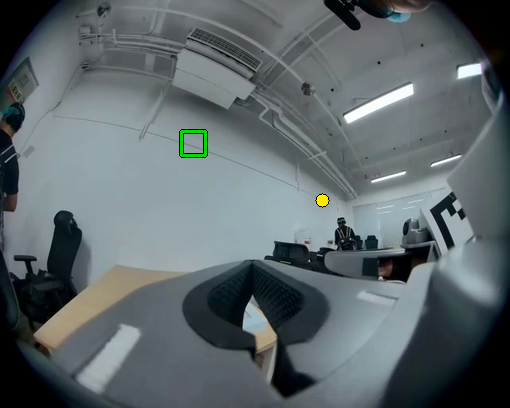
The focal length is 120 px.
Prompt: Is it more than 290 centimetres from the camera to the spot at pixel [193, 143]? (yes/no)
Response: No.

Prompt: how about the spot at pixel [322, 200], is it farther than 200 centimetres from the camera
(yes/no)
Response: Yes.

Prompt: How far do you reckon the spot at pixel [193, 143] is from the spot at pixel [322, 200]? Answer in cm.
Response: ~318 centimetres.

